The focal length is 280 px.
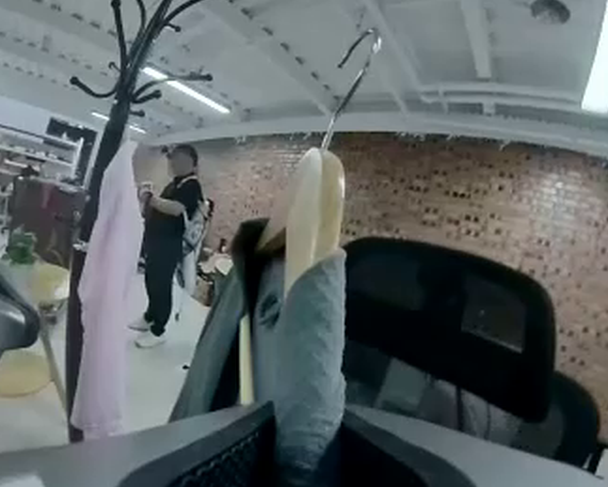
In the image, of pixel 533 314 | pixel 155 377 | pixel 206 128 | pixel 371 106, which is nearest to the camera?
pixel 533 314

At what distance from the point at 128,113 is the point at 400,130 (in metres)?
2.611

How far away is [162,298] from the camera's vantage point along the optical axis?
219.2cm

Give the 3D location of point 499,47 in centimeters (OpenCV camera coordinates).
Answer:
(139.7, -145.0, 161.0)

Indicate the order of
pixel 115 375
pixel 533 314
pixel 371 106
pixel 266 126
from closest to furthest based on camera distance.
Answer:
pixel 533 314 < pixel 115 375 < pixel 371 106 < pixel 266 126

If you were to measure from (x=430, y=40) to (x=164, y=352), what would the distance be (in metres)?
3.205

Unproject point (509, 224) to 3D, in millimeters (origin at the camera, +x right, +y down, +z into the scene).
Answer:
(1645, -177, 1993)

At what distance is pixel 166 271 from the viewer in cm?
215.8

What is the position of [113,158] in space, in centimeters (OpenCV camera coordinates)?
(-42.4, -19.6, 56.3)

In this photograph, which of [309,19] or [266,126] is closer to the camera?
[309,19]

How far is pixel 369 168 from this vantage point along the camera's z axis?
9.375 feet

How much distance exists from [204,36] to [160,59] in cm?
100.6

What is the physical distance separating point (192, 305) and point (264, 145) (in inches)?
93.76

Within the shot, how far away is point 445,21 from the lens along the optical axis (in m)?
1.610

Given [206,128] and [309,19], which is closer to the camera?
[309,19]

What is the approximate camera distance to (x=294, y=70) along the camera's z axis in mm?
2718

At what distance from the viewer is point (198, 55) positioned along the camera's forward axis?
2958 mm

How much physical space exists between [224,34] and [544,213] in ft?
10.854

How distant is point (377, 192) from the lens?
2.760 m

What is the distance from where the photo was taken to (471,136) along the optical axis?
227.4 cm

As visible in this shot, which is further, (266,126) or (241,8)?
(266,126)

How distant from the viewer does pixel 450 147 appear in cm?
238.6

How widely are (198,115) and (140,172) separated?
2.360m
